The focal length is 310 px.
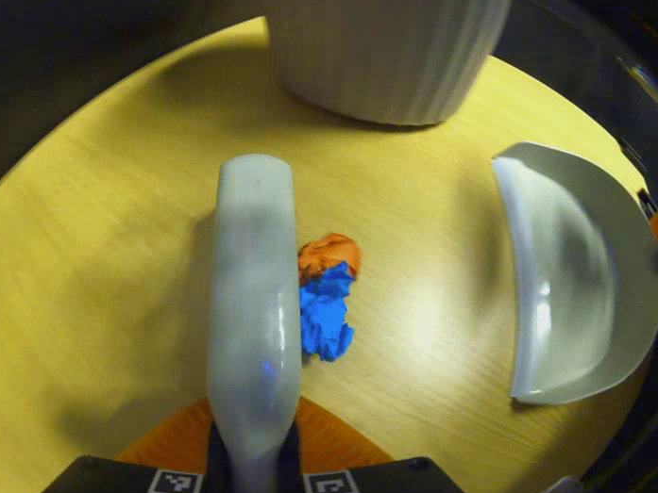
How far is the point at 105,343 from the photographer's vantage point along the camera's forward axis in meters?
0.130

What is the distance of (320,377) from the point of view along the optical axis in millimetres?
145

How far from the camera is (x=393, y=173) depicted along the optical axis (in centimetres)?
20.9

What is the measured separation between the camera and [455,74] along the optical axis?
0.538ft

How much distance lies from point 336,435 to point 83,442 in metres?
0.156

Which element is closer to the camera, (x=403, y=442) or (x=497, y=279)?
(x=403, y=442)

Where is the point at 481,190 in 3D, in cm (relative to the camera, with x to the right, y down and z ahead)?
(12.5, -5.0, 21.7)

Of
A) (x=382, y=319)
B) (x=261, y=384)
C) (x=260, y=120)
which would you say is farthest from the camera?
(x=260, y=120)

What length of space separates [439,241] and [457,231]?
0.75 inches

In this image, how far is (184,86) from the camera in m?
0.232

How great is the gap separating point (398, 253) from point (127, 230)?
0.566 feet

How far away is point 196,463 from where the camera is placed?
0.066 m

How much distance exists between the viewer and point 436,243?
0.189m

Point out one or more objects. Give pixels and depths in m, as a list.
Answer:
- blue paper wad [326, 317]: 0.135 m
- orange wad [328, 253]: 0.151 m
- pale grey broom [253, 293]: 0.106 m

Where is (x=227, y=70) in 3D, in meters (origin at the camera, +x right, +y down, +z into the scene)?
(-0.088, -0.208, 0.248)

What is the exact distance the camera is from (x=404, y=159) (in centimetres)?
21.7

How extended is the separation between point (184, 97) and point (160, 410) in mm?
284

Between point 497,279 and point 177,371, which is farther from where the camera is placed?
point 497,279
